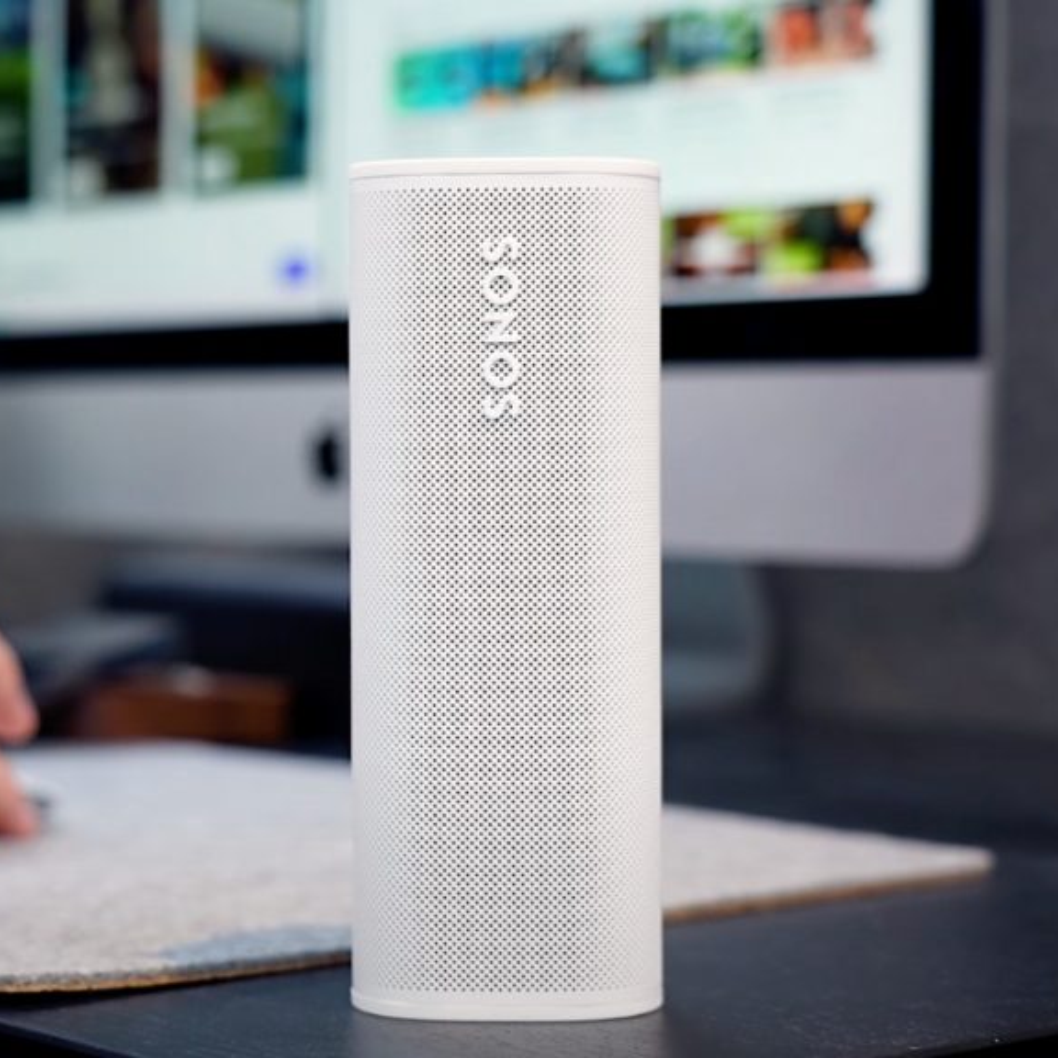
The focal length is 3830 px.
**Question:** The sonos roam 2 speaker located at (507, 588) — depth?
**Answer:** 82.7 cm.

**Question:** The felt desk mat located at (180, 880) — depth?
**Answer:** 101.0 cm.

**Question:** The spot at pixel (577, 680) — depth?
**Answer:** 82.8 cm.

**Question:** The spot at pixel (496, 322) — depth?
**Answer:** 82.5 cm.

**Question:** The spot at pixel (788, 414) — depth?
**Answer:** 121.0 cm.

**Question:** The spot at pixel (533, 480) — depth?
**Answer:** 82.5 cm.

